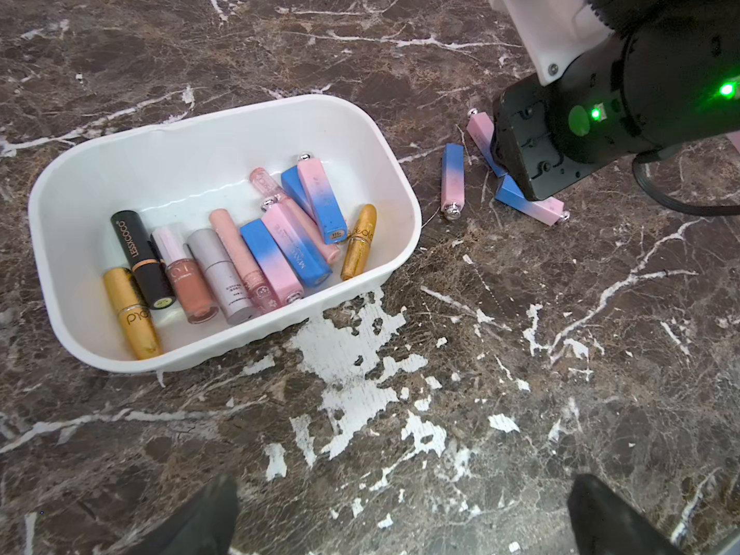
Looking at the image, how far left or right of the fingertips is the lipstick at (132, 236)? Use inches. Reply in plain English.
To be in line with the lipstick at (132, 236), the fingertips should slide 8.3 in to the left.
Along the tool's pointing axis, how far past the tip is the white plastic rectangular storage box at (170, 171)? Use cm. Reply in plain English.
In the pointing direction, the distance still to close between the jaws and the white plastic rectangular storage box at (170, 171) is 23.5 cm.
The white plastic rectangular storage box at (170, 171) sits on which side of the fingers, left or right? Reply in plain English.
Horizontally, the white plastic rectangular storage box at (170, 171) is offset from the gripper to the left.
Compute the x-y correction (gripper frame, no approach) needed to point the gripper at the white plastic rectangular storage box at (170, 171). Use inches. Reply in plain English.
In the gripper's frame, pointing the fingers straight at the white plastic rectangular storage box at (170, 171) calls for a shift of 7.6 in to the left and 1.6 in up.
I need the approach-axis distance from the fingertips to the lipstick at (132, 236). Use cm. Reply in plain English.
The lipstick at (132, 236) lies ahead of the gripper tips, along the gripper axis, by 19.7 cm.
